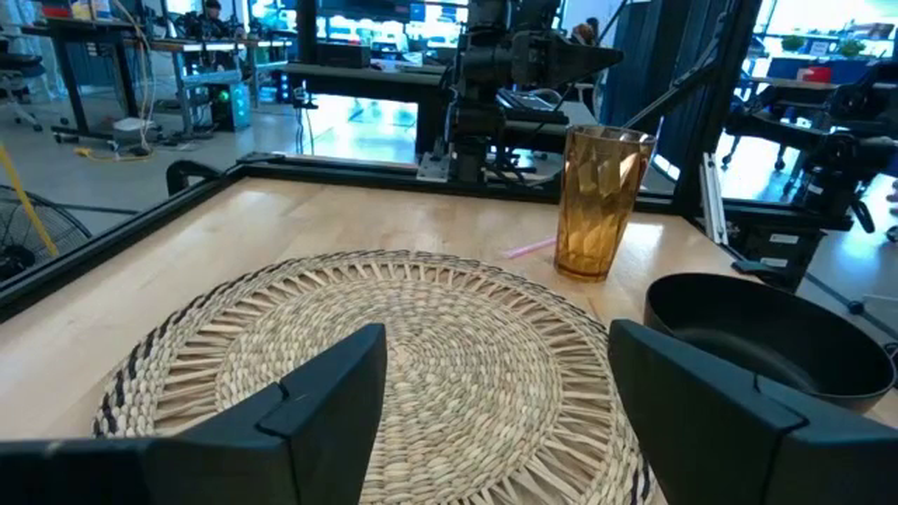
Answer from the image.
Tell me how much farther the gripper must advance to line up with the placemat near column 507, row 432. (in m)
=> That'd be 0.138m.
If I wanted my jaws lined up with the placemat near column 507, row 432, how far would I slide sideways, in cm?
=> Roughly 2.4cm to the right for the placemat near column 507, row 432.
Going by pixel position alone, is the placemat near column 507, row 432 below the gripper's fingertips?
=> Yes.
